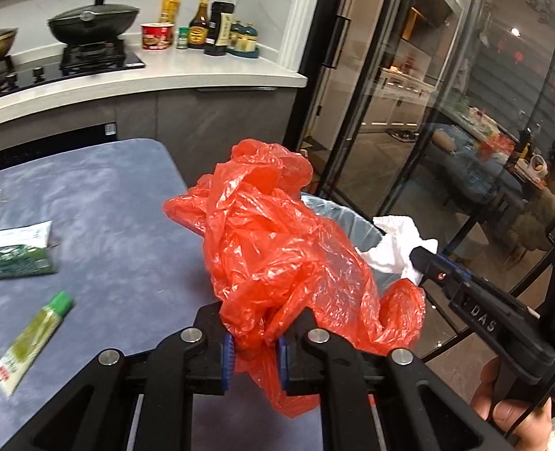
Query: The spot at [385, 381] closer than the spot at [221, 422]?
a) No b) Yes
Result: b
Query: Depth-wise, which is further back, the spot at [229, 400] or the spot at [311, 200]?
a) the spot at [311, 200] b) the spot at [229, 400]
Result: a
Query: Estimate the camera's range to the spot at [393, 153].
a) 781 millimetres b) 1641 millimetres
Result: a
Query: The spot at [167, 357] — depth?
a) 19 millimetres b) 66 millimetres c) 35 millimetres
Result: b
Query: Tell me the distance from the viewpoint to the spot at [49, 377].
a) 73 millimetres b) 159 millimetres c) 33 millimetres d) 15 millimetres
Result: b
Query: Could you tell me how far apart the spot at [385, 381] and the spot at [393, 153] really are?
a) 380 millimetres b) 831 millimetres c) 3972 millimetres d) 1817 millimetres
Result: b
